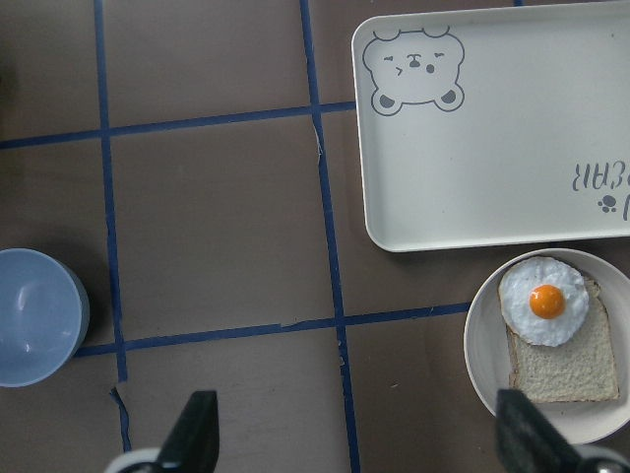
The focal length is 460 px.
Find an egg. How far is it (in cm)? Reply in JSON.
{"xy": [543, 296], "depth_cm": 46.0}
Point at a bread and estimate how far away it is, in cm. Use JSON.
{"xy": [576, 370], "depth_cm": 46.8}
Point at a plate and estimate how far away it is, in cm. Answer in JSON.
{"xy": [585, 423], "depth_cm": 46.9}
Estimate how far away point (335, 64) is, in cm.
52.1
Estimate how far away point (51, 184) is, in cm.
51.4
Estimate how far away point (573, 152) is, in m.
0.51
